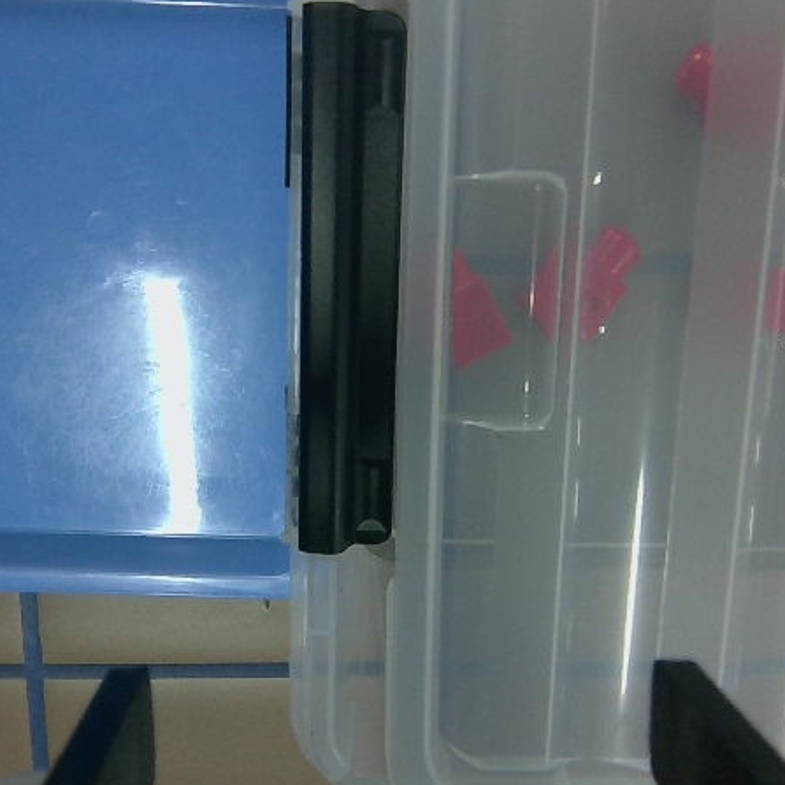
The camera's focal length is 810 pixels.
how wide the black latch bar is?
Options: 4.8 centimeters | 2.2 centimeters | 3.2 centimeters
3.2 centimeters
